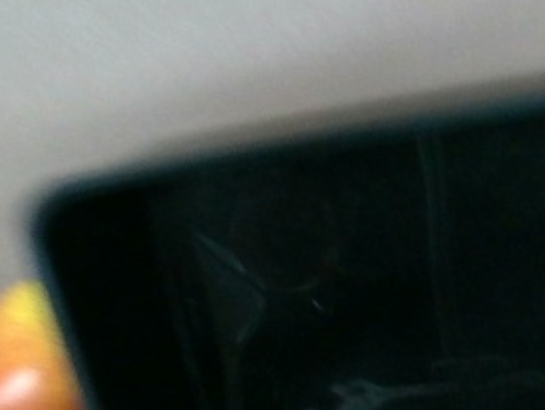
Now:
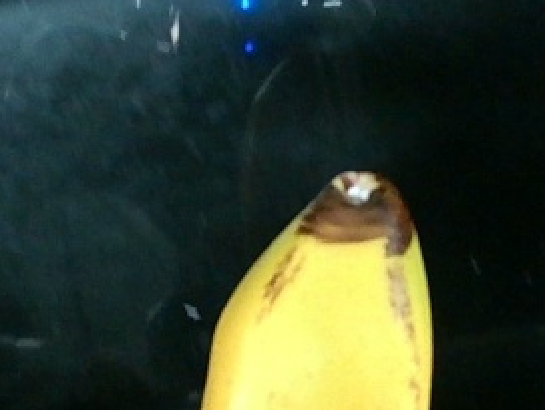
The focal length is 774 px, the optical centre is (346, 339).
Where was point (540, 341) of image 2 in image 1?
out of view
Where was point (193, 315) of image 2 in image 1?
out of view
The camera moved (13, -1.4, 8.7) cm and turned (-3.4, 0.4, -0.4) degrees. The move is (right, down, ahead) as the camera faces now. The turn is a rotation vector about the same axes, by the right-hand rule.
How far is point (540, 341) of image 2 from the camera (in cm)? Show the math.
In image 1: out of view, so can't triangulate
Depth ≈ 24.4 cm
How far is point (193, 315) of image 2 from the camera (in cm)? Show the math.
In image 1: out of view, so can't triangulate
Depth ≈ 22.7 cm
